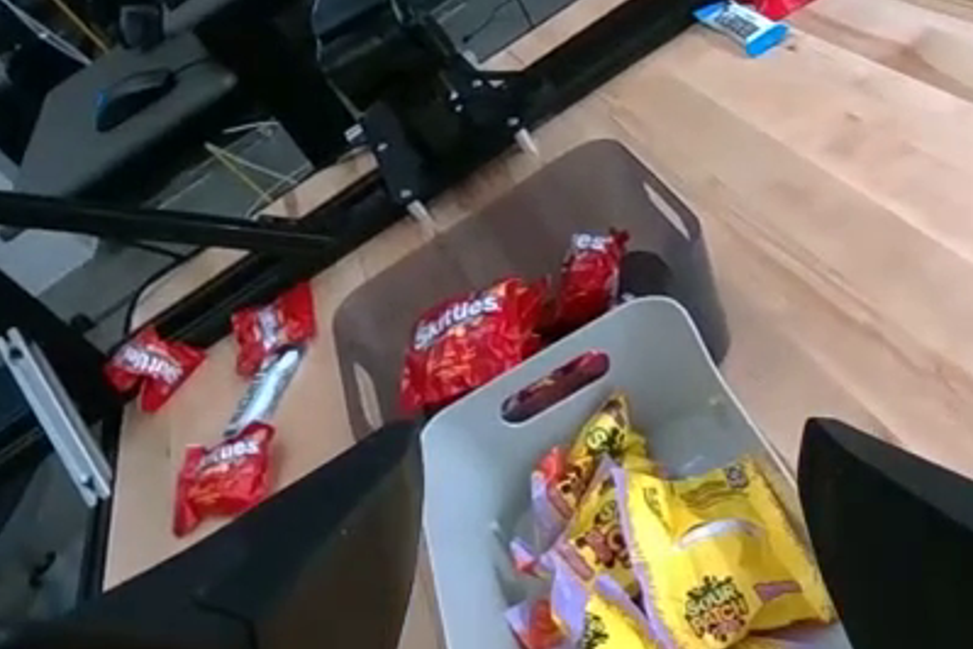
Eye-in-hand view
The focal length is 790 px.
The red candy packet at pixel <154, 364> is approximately 5.8cm in width.
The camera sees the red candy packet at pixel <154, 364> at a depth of 64.1cm.
